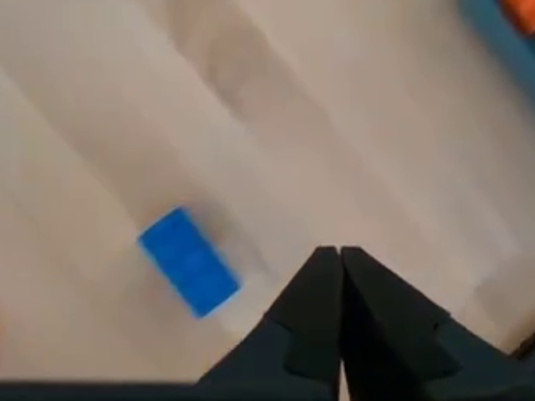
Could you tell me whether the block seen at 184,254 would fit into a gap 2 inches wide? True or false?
True

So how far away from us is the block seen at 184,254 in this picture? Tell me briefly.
I'd say 13.1 inches.

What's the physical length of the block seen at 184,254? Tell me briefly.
I make the block seen at 184,254 about 2.5 inches.

